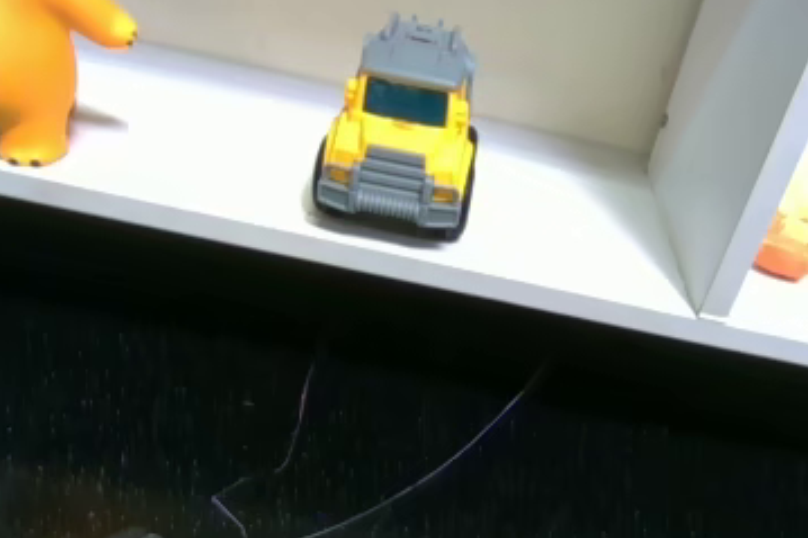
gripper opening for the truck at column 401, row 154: 5 centimeters
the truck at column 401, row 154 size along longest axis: 8 centimeters
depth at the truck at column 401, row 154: 27 centimeters
